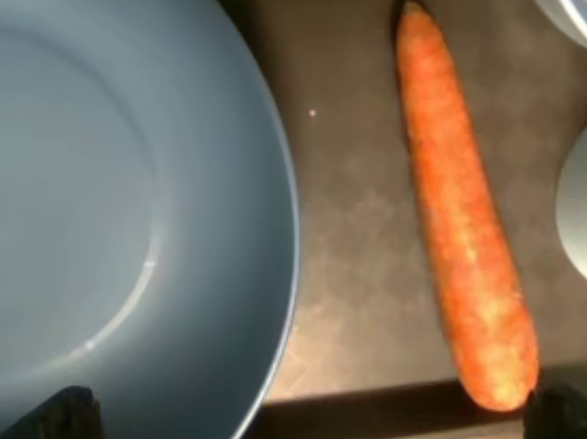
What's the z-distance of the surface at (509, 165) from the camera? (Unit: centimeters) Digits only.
23.7
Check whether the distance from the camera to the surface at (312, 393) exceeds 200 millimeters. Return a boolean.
True
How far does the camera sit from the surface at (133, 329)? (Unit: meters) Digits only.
0.236
